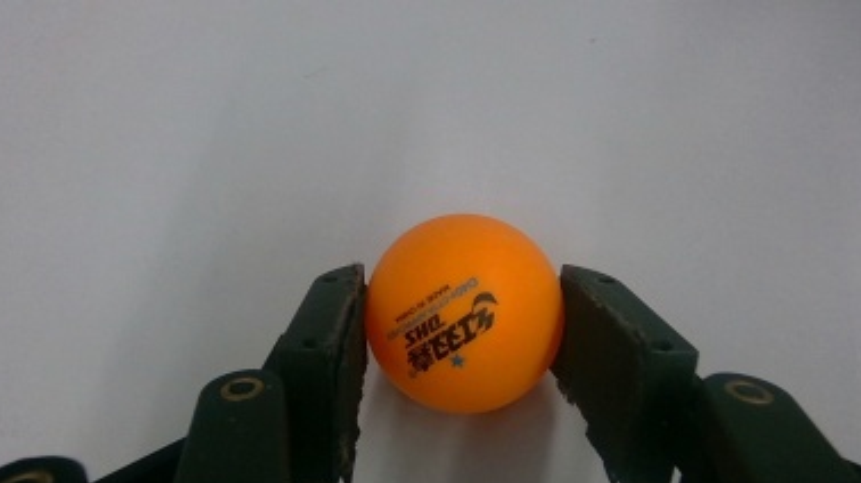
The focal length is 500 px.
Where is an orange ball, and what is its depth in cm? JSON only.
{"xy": [465, 310], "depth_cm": 7.6}
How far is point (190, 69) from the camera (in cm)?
16.6
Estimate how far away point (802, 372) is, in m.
0.115
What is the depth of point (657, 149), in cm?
14.0
